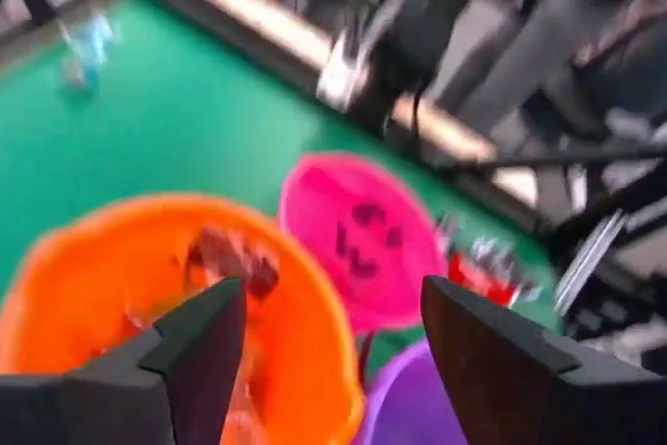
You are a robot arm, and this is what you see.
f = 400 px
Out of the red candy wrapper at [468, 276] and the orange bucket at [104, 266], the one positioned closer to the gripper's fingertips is the orange bucket.
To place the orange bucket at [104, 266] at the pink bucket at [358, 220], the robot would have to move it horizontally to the right in the image.
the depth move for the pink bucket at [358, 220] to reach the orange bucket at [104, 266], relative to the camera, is closer
